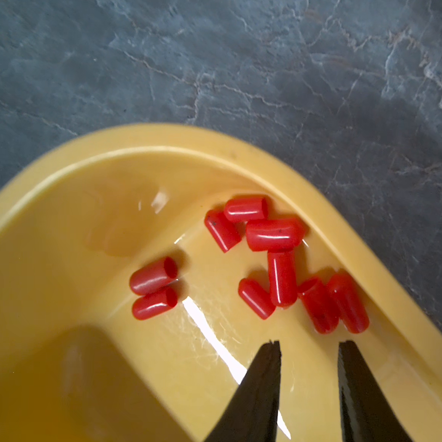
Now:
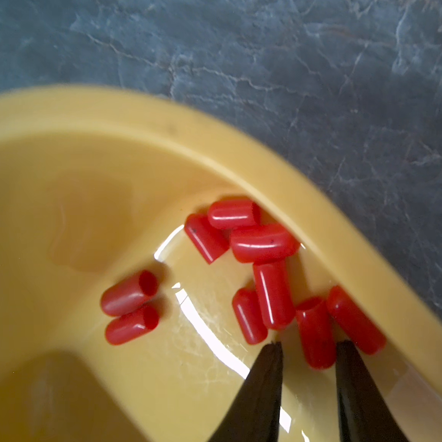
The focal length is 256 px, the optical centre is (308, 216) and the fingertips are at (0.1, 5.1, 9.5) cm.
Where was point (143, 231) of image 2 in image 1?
[167, 224]
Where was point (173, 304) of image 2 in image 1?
[190, 286]
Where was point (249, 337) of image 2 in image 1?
[258, 313]
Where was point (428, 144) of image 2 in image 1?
[408, 157]
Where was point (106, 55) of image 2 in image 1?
[140, 70]
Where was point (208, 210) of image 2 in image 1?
[224, 206]
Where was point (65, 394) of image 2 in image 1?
[93, 362]
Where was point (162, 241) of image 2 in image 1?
[182, 232]
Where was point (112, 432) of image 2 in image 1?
[132, 396]
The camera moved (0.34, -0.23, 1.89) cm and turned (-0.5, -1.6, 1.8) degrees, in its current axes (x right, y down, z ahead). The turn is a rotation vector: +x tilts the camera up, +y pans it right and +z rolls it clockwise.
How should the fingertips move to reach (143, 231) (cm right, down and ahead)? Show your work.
Match in image 1: (167, 224)
Lens distortion: small
Without the rotation = (167, 224) rotated by (0.5, 1.6, -1.8) degrees = (176, 226)
Disparity in x = 176 - 143 = 33 px
Pixels from centre = 176 - 308 = -132 px
Depth = (focal length * move right - pixels from centre * move ahead) / disparity = (256 * 0.34 - (-132) * 1.89) / 33 = (87.04 - (-249.48)) / 33 = 336.52 / 33 = 10.2 cm
Right of the camera = (x - centre x) * depth / focal length = (143 - 308) * 10.2 / 256 = -6.6 cm
Down from the camera = (y - centre y) * depth / focal length = (231 - 216) * 10.2 / 256 = 0.6 cm
Offset = (right, down, depth) - fingertips = (-6.6, 0.6, 10.2) - (0.1, 5.1, 9.5) = (-6.7, -4.5, 0.7) cm
Would closing now pinch that exact spot? no
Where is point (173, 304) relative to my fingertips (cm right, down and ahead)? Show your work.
Match in image 1: (190, 286)
Lens distortion: small
Without the rotation = (190, 286) rotated by (0.5, 1.6, -1.8) degrees = (201, 286)
Disparity in x = 201 - 173 = 28 px
Pixels from centre = 201 - 308 = -107 px
Depth = (focal length * move right - pixels from centre * move ahead) / disparity = (256 * 0.34 - (-107) * 1.89) / 28 = (87.04 - (-202.23)) / 28 = 289.27 / 28 = 10.3 cm
Right of the camera ~ -5.4 cm
Down from the camera ~ 3.3 cm
Offset = (right, down, depth) - fingertips = (-5.4, 3.3, 10.3) - (0.1, 5.1, 9.5) = (-5.5, -1.8, 0.8) cm
Would closing now pinch that exact spot? no
